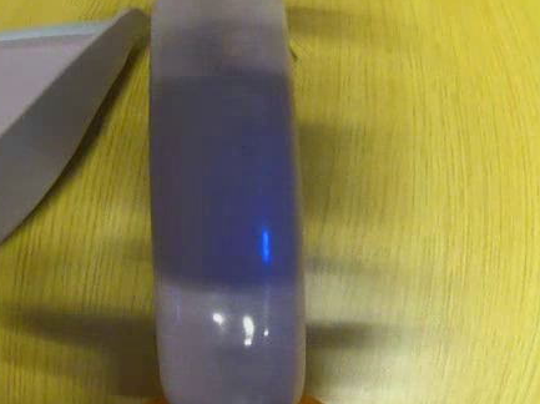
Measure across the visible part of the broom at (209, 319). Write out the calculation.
Real size: about 3.8 cm
Edge pixels: (157, 322), (302, 316)
Size in the image = sqrt((302 - 157)^2 + (322 - 316)^2) = 145 px
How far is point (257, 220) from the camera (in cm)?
9.6
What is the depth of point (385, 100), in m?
0.134
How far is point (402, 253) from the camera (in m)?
0.128
